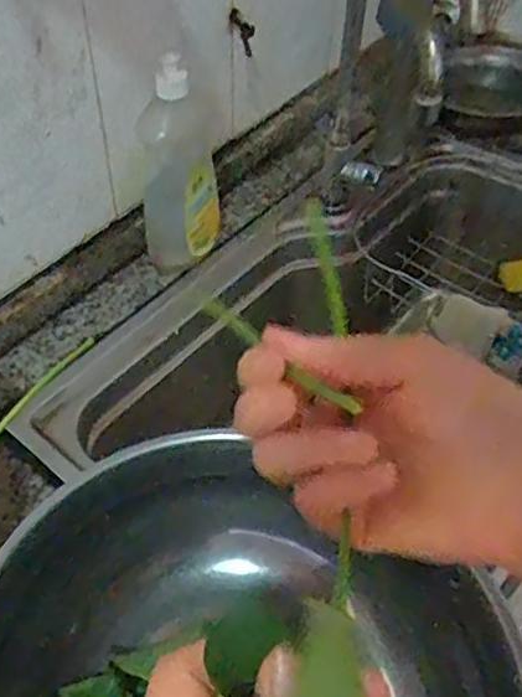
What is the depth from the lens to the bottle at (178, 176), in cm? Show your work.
Opposite edges: (168, 51), (187, 268)
True size across the line of sight: about 22.9 cm
Apparent size = sqrt((187 - 168)^2 + (268 - 51)^2) = 218 px
Focal length: about 690 px
Depth = focal length * true size / apparent size = 690 * 22.9 / 218 = 72.5 cm
